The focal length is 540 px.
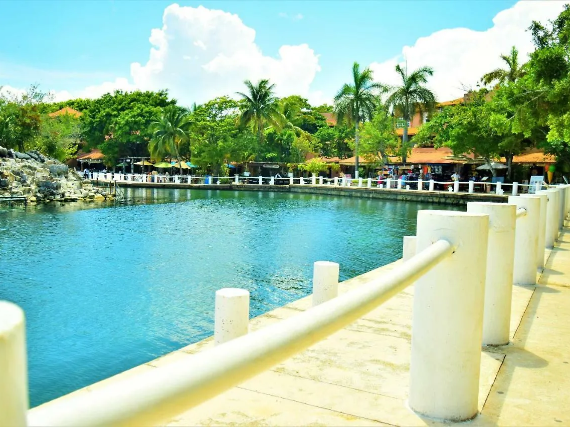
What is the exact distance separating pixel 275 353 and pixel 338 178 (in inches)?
1655

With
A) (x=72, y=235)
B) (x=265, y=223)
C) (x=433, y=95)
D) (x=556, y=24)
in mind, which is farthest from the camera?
(x=433, y=95)

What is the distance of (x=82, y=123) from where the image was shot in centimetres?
5851

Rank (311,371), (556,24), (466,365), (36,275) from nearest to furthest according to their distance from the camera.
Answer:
(466,365), (311,371), (36,275), (556,24)

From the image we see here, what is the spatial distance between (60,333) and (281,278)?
5.02 meters

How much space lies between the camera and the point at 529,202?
5.46 metres

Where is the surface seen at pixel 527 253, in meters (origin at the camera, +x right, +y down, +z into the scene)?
(2.68, 0.44, 6.04)

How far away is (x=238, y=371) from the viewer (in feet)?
3.63

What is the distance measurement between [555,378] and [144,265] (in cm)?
1088

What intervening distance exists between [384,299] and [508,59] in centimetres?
4105

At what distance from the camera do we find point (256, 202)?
3342 cm

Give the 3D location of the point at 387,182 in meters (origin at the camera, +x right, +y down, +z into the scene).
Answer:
(7.01, -2.10, 37.45)

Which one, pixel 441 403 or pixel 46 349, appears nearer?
pixel 441 403

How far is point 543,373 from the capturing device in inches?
142

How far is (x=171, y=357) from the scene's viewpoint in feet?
15.4

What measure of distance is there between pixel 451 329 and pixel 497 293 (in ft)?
4.68

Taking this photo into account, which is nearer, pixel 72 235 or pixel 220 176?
pixel 72 235

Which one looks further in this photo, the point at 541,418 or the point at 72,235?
the point at 72,235

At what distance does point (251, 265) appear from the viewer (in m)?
13.3

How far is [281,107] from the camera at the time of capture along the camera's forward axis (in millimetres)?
51376

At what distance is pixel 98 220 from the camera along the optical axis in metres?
22.8

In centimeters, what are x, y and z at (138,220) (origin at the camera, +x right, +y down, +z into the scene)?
(-618, 29, 2284)

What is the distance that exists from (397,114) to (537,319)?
4021 centimetres
